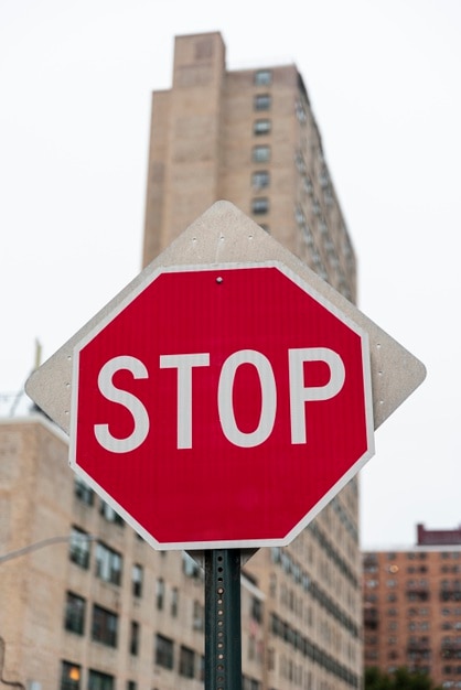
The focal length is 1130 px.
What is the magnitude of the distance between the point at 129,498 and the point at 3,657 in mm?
40552

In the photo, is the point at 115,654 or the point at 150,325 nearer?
the point at 150,325

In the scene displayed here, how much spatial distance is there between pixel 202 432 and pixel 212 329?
33cm

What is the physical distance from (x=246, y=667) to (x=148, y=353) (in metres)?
69.5

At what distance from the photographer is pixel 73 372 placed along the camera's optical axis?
3.39 metres

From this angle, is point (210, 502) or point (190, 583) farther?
point (190, 583)

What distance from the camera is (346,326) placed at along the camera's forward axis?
3.31 meters

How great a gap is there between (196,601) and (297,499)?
5974 cm

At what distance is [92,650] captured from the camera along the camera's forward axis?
47531 mm

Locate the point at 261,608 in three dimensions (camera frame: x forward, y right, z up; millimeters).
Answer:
(76438, 2128, -17885)

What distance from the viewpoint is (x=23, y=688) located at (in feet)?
136

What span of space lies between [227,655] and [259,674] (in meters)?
74.1

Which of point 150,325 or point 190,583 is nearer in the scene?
point 150,325

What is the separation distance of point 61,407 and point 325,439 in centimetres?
81

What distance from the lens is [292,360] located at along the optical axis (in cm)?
325

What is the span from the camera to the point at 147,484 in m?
3.24

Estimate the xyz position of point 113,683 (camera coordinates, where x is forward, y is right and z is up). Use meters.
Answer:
(49.81, -5.18, -14.96)

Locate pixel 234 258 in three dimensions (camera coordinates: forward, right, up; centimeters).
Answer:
(348, 1, 27)

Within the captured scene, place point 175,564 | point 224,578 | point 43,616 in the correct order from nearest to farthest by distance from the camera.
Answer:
point 224,578 < point 43,616 < point 175,564

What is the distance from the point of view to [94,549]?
159 feet

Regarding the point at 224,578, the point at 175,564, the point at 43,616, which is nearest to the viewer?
the point at 224,578

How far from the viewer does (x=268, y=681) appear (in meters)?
76.5

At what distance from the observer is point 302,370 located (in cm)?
324
